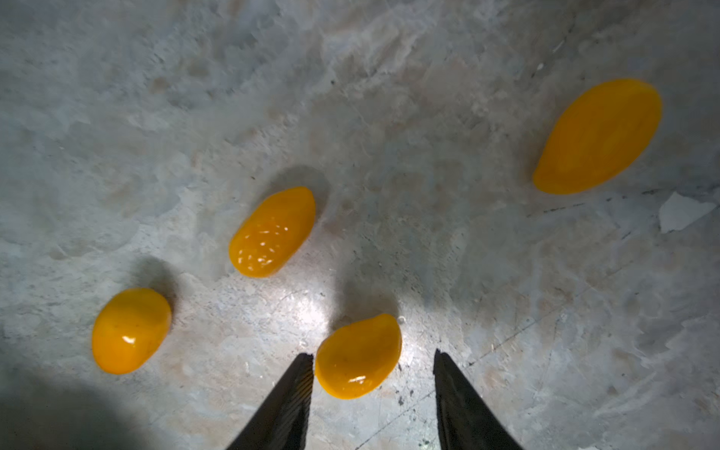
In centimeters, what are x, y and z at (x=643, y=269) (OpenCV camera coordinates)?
(11.9, 1.8, 10.5)

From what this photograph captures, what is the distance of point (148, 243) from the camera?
0.392 feet

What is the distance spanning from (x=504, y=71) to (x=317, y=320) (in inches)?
4.87

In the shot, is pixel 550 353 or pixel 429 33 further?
pixel 550 353

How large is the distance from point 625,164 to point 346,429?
0.513 ft

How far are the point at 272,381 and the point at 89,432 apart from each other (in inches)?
4.31

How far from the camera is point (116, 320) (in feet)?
0.344

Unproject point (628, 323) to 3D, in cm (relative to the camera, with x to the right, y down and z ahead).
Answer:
(11.8, 4.0, 11.0)

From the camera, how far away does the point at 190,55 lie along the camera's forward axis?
102 millimetres

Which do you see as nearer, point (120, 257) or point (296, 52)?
point (296, 52)

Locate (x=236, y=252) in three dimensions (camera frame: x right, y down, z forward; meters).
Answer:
(-0.045, 0.009, 0.095)

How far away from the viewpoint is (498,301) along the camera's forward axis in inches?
4.41

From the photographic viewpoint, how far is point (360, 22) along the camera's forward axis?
0.310 ft

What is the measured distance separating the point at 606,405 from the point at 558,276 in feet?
0.221

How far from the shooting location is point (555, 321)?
112 millimetres

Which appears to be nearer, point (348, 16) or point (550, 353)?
point (348, 16)

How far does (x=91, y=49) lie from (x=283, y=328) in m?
0.133

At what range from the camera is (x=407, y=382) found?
4.87 inches

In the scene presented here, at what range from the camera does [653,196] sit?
0.324 ft

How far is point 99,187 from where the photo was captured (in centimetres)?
11.6

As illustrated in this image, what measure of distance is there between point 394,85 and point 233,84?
6.4 centimetres
